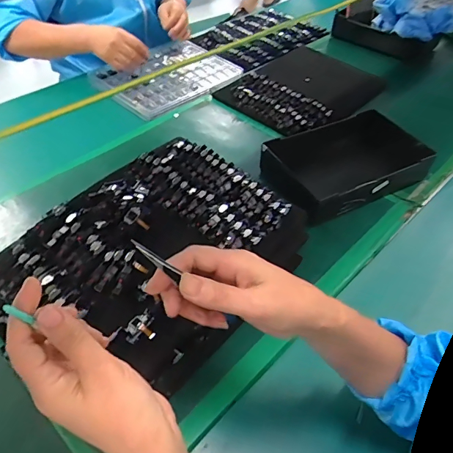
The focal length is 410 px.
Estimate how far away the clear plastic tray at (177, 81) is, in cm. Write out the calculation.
Edge pixels: (88, 78), (243, 70)
Real span ≈ 36.3 cm
Apparent span = √((243 - 88)² + (78 - 70)²) = 155 px
Depth = focal length · real span / apparent span = 410 · 36.3 / 155 = 96.0 cm
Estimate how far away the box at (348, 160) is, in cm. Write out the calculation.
Edge pixels: (273, 188), (422, 143)
Real span ≈ 25.4 cm
Apparent span = √((422 - 273)² + (188 - 143)²) = 156 px
Depth = focal length · real span / apparent span = 410 · 25.4 / 156 = 66.8 cm
